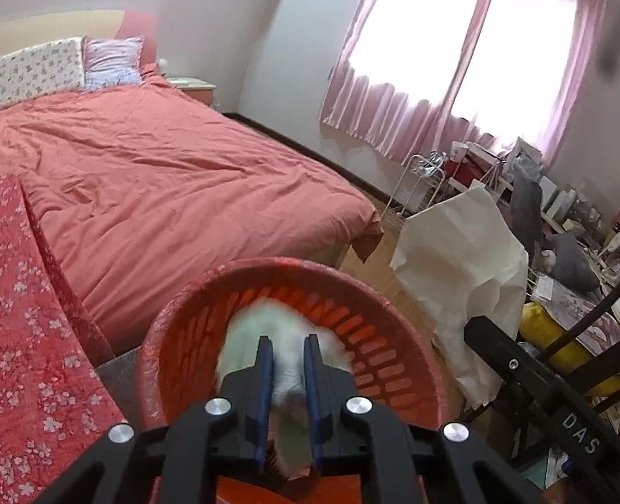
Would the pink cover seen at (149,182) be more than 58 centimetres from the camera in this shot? Yes.
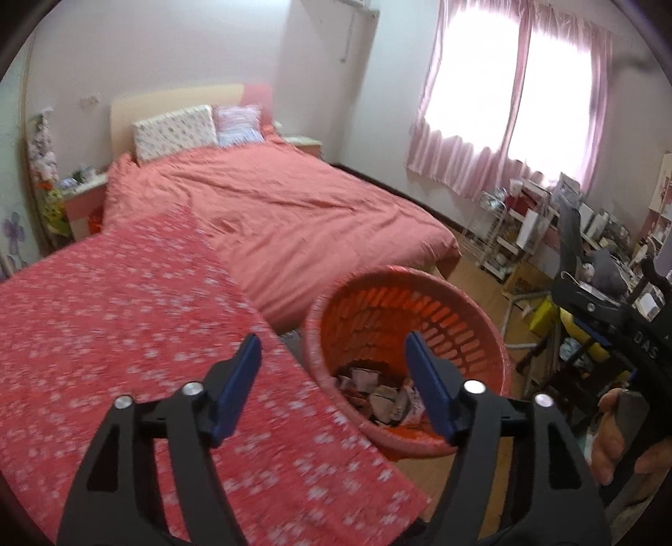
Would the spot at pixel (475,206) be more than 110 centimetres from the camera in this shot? Yes.
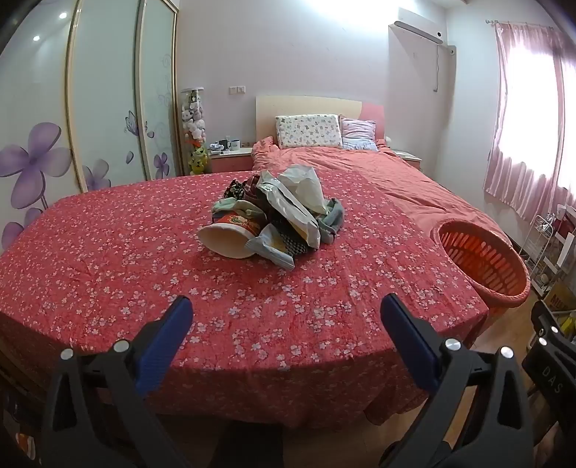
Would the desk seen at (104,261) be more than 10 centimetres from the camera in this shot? Yes.
